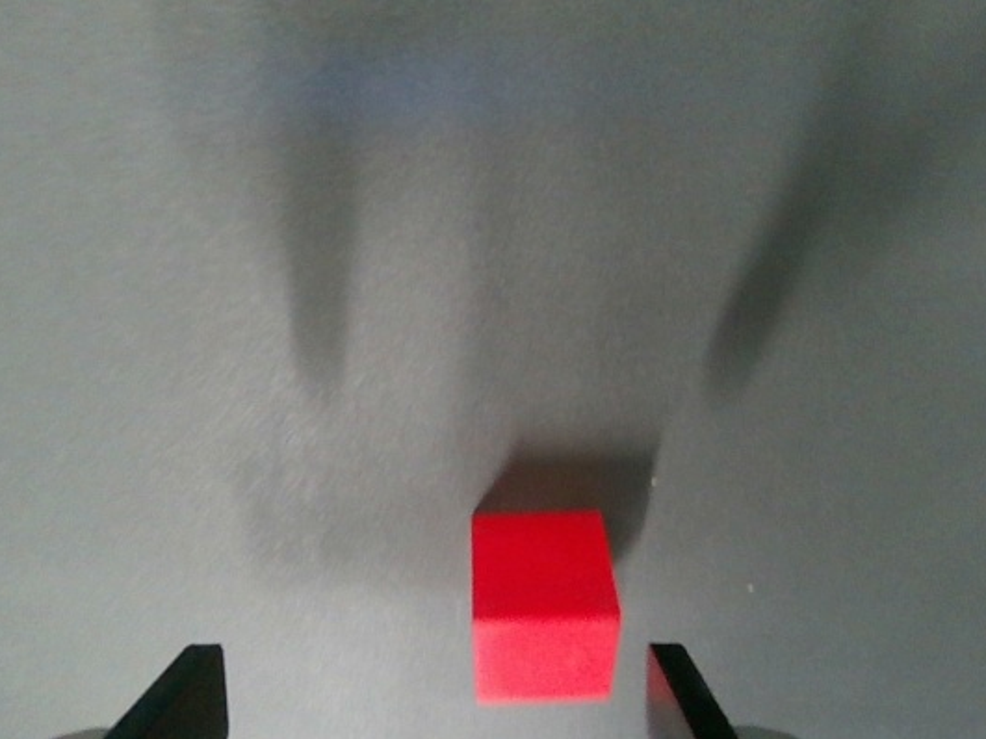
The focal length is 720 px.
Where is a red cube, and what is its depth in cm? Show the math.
Pixel: (548, 606)
Edge pixels: (546, 511), (546, 702)
Size in the image = 702 - 511 = 191 px
Physical size ~ 4.9 cm
Distance from the camera = focal length * physical size / size in the image = 720 * 4.9 / 191 = 18.5 cm
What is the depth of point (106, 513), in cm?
19.7
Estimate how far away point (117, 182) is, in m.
0.141
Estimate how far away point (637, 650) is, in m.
0.235
